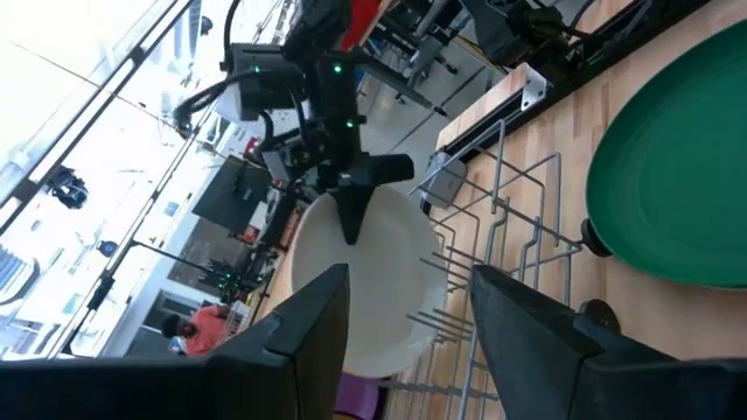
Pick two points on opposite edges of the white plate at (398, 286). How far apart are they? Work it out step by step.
Physical size ~ 22.7 cm
Edges: (322, 196), (423, 351)
Apparent size = sqrt((423 - 322)**2 + (351 - 196)**2) = 185 px
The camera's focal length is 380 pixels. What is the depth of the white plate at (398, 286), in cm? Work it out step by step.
Depth = focal length * physical size / apparent size = 380 * 22.7 / 185 = 46.6 cm
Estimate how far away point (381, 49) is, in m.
4.12
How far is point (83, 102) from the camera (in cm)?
255.0
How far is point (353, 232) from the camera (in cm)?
44.9
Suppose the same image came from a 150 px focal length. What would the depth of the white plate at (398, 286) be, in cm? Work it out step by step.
Depth = focal length * physical size / apparent size = 150 * 22.7 / 185 = 18.4 cm
